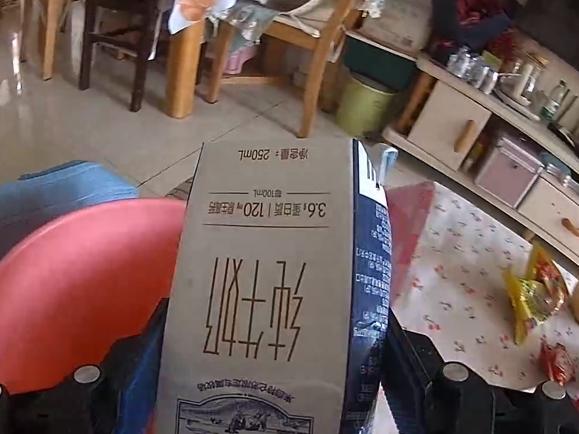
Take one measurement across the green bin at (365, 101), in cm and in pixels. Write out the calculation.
Physical size: about 19.9 cm
Edge pixels: (339, 100), (383, 118)
Size in the image = sqrt((383 - 339)^2 + (118 - 100)^2) = 48 px
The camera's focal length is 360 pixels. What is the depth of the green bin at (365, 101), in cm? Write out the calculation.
Depth = focal length * physical size / size in the image = 360 * 19.9 / 48 = 149.2 cm
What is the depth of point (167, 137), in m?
1.165
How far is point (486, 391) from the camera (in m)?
0.064
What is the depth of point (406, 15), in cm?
121.1
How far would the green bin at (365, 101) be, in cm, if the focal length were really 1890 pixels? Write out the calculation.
Depth = focal length * physical size / size in the image = 1890 * 19.9 / 48 = 783.6 cm
